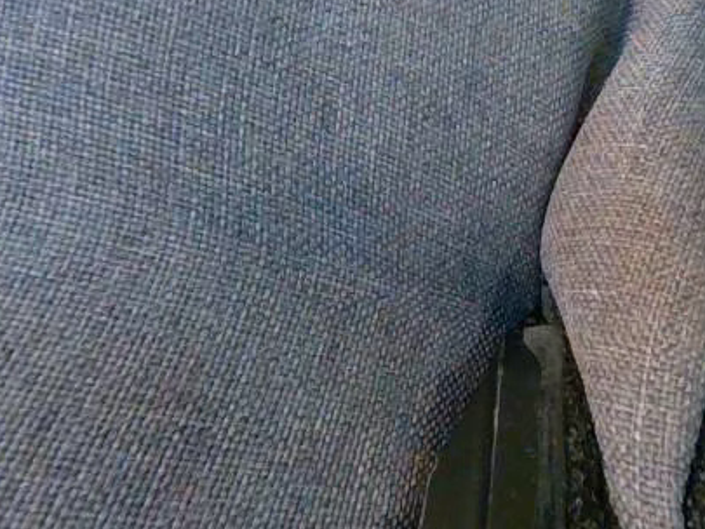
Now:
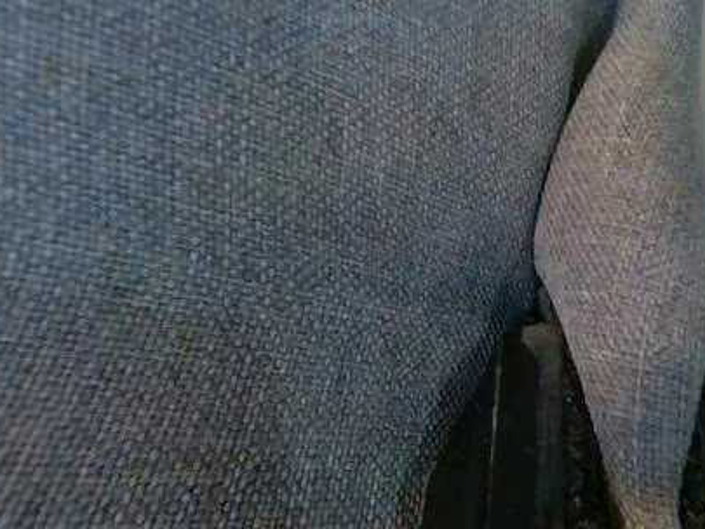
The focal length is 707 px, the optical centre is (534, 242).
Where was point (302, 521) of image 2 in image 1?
moved
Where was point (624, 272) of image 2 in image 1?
moved
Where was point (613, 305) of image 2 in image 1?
moved
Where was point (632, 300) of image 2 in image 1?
moved
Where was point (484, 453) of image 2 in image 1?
on the gripper
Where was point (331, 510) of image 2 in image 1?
moved
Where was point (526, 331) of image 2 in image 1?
on the gripper
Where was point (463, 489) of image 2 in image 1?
on the gripper
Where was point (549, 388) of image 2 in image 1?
on the gripper
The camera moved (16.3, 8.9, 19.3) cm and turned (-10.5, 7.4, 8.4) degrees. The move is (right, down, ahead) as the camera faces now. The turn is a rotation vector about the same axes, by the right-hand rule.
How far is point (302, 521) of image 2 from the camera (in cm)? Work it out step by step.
Same point in image 1: it moved, so can't triangulate
Depth: about 7.5 cm
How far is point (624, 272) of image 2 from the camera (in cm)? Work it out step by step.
Same point in image 1: it moved, so can't triangulate
Depth: about 8.2 cm
